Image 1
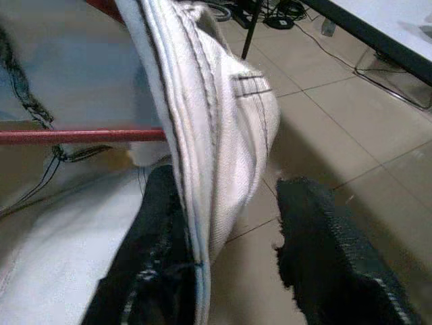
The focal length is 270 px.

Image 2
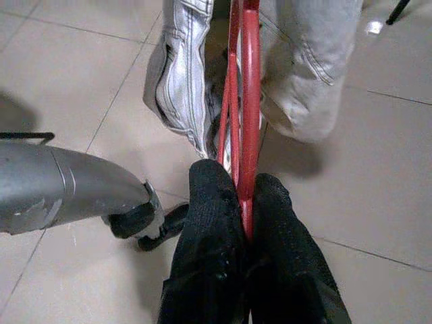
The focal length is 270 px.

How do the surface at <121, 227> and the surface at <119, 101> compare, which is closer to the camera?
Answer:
The surface at <121, 227>
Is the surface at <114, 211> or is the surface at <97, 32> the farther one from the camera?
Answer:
The surface at <97, 32>
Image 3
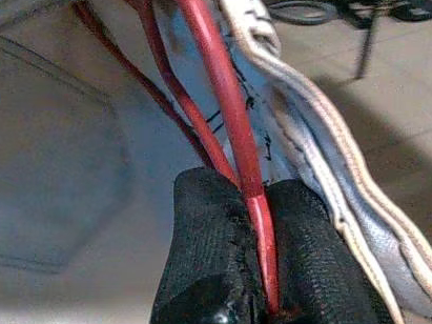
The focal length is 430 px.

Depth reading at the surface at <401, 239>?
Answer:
Around 74 millimeters
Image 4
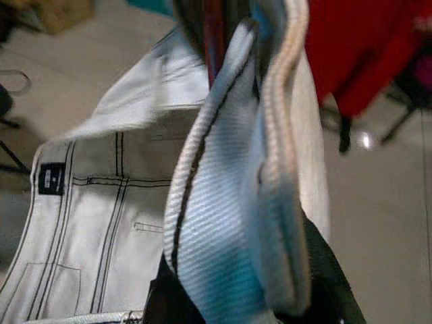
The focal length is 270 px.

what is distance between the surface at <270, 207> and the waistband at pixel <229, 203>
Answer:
Around 9 millimeters
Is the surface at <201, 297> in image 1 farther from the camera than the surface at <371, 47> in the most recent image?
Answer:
No
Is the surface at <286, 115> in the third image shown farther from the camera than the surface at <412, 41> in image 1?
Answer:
No
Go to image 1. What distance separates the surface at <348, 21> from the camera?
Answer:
Around 343 millimeters
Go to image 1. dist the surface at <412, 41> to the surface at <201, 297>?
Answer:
Around 373 millimeters
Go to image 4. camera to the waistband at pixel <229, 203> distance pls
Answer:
Around 61 millimeters
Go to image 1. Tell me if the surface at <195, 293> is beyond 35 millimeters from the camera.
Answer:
Yes
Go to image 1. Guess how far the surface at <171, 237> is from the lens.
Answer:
Around 61 millimeters
